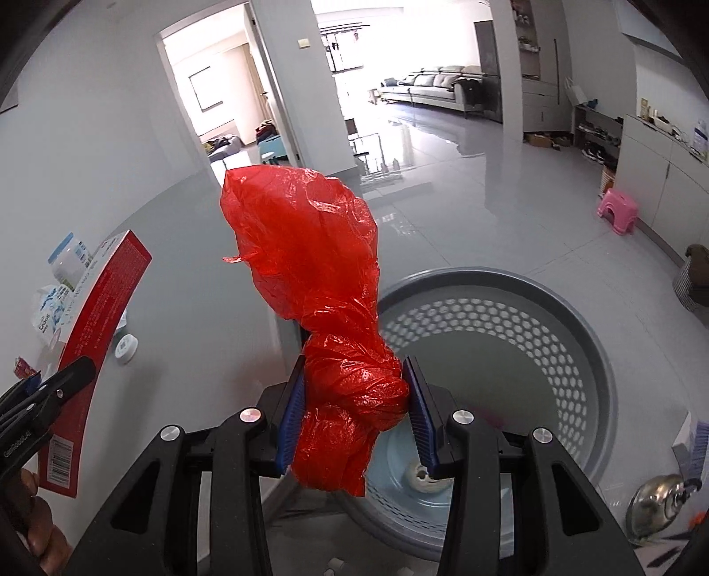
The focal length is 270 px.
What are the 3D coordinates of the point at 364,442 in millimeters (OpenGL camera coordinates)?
(3, -55, -96)

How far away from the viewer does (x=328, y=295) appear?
11.5 centimetres

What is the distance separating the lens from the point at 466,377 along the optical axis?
311 millimetres

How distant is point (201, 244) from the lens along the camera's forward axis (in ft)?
1.309

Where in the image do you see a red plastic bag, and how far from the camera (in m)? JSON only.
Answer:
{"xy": [310, 266], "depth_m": 0.111}

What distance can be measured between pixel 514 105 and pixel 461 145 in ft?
3.203

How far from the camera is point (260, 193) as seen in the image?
10.3 centimetres

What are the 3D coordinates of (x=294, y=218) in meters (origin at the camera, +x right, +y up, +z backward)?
(-0.024, 0.033, -0.103)

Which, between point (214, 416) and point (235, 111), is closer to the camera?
point (214, 416)

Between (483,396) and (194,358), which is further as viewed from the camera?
(483,396)

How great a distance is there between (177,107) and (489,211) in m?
2.492

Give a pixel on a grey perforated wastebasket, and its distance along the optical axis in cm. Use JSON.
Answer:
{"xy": [590, 337], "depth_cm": 17.6}

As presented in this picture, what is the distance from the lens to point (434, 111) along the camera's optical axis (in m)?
3.888

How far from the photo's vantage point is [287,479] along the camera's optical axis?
0.153 meters

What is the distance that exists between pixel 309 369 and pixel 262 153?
3910mm

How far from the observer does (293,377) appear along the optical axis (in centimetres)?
9.9

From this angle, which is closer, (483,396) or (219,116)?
(483,396)

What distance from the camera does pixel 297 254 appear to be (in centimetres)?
10.9

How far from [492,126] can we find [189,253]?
4.129 meters
